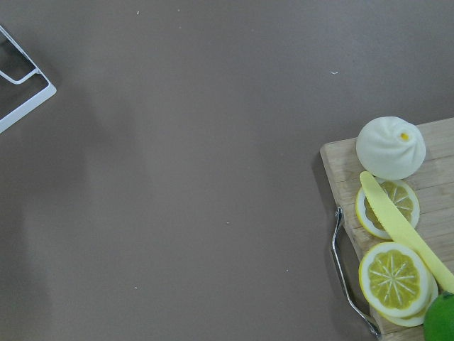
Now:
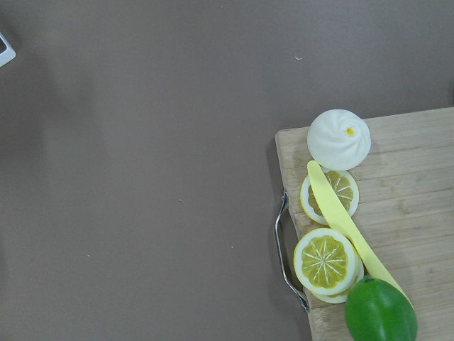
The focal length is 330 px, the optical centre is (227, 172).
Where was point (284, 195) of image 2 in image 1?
[338, 210]
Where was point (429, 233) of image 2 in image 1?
out of view
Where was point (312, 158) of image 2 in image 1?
[364, 169]
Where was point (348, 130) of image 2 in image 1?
[402, 135]
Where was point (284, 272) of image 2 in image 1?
[347, 294]
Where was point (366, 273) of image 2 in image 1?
[440, 290]
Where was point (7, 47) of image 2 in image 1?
[49, 84]
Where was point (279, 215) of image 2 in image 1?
[335, 232]
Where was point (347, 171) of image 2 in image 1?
[403, 180]
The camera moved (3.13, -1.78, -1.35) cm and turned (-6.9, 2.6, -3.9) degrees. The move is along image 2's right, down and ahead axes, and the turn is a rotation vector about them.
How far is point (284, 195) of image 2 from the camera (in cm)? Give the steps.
Same point in image 1: (338, 210)
Lens distortion: small
With the camera's turn undone = (338, 210) rotated by (6.9, -2.6, 3.9) degrees = (319, 177)
Parallax in x = 319 − 284 = 35 px
Pixels from centre = 319 − 227 = 92 px
Depth = (focal length × move right − pixels from centre × move ahead) ÷ parallax = (330 × 3.13 − 92 × (-1.35)) ÷ 35 = (1032.9 − (-124.2)) ÷ 35 = 1157.1 ÷ 35 = 33.1 cm
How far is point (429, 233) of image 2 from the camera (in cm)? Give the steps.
Same point in image 1: out of view, so can't triangulate
Estimated depth ≈ 33.1 cm
